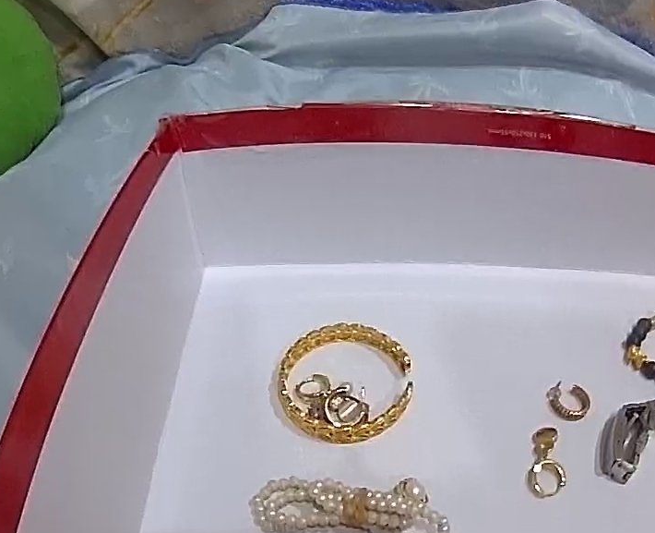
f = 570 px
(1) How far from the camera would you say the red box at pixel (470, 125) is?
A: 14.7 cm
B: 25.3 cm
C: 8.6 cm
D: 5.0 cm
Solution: B: 25.3 cm
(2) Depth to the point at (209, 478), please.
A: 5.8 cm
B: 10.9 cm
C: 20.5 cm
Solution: C: 20.5 cm
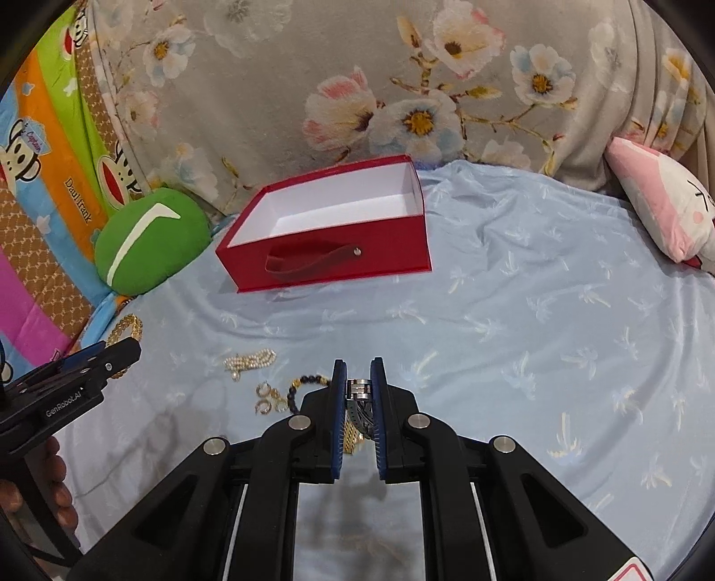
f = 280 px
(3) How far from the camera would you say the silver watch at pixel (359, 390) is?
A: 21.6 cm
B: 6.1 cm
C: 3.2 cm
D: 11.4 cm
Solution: D: 11.4 cm
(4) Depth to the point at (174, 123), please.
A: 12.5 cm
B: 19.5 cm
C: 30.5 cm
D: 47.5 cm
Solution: D: 47.5 cm
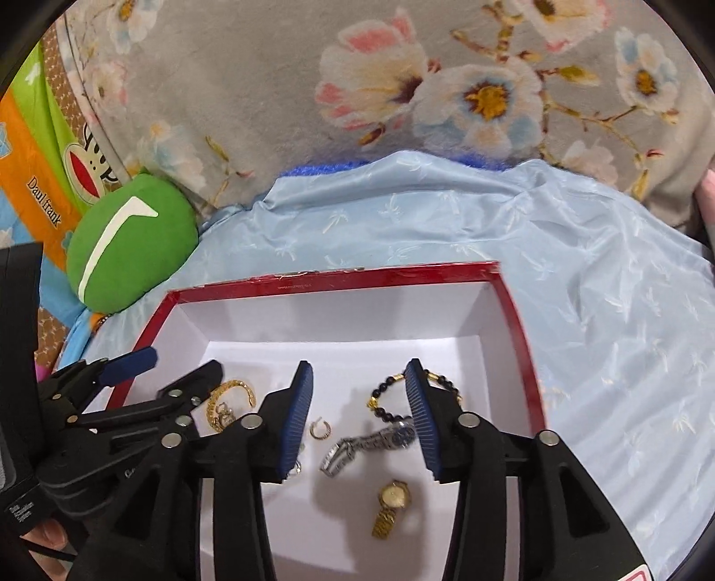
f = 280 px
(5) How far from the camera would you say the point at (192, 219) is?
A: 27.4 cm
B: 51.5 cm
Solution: B: 51.5 cm
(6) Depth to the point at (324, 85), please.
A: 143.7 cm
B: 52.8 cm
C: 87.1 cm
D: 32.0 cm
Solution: D: 32.0 cm
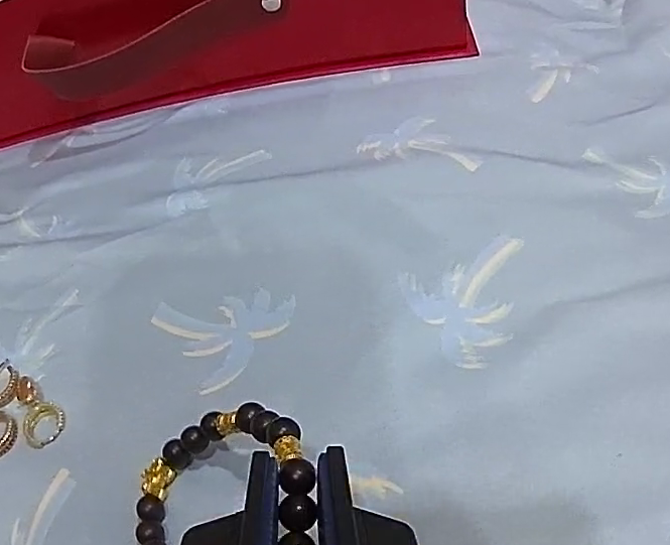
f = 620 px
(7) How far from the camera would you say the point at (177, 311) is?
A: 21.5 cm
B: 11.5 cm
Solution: A: 21.5 cm
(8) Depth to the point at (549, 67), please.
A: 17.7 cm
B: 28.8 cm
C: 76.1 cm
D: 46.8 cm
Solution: B: 28.8 cm
